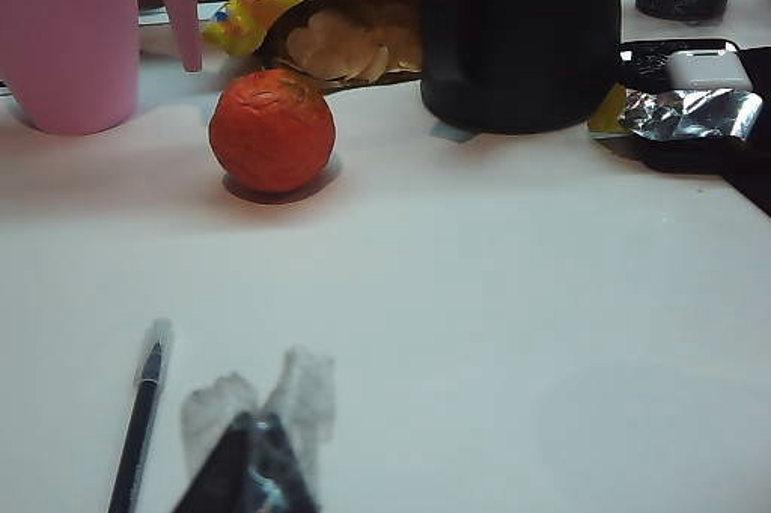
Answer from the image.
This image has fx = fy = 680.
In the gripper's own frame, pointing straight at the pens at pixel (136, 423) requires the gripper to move down.
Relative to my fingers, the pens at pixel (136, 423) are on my left.
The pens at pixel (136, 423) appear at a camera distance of 27 centimetres.
